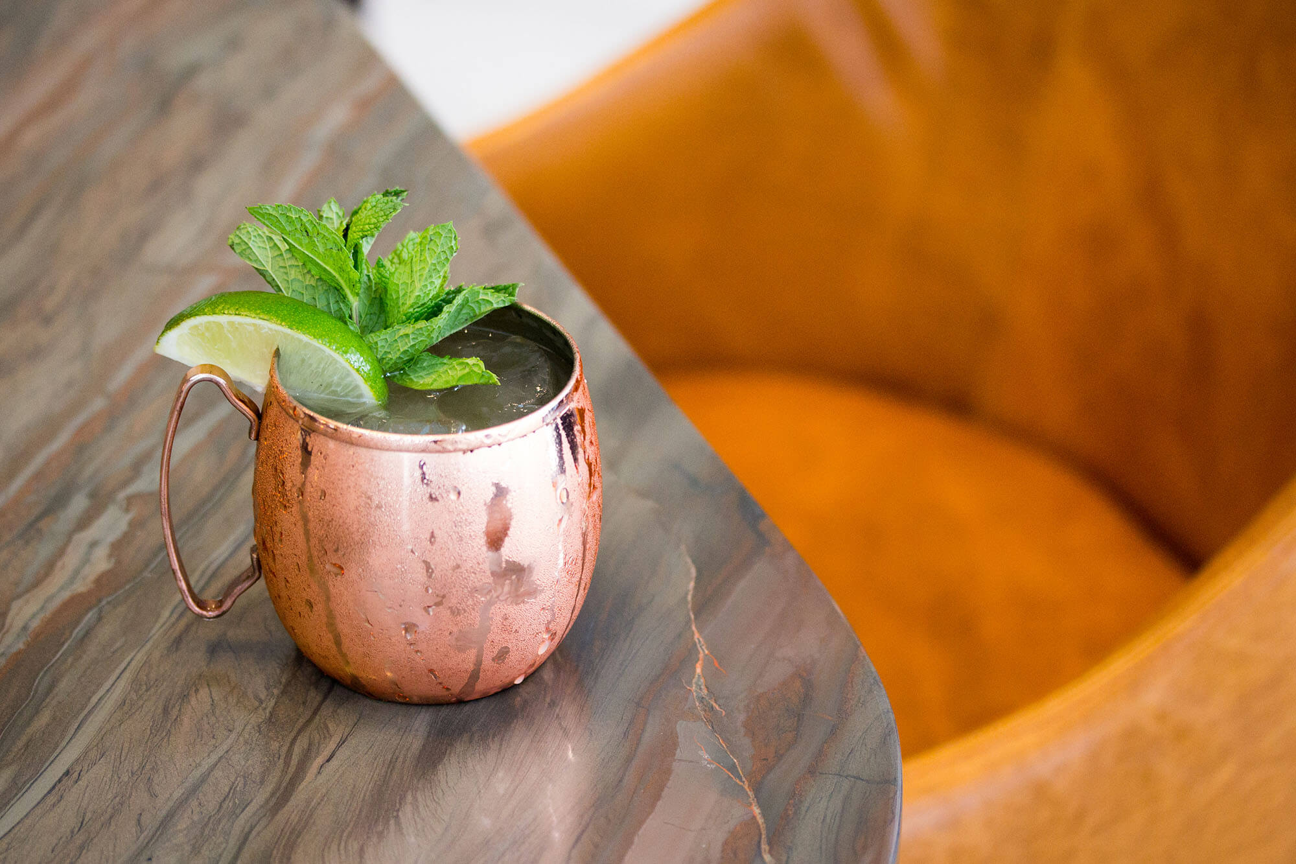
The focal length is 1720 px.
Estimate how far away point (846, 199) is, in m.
1.08
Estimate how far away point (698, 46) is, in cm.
107.9
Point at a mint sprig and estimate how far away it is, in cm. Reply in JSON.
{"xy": [374, 288], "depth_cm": 50.9}
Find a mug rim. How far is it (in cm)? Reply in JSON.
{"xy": [437, 437], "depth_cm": 47.2}
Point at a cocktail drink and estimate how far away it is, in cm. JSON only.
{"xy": [398, 454], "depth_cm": 47.3}
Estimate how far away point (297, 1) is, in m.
0.99
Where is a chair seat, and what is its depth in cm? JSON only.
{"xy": [938, 542], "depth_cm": 92.2}
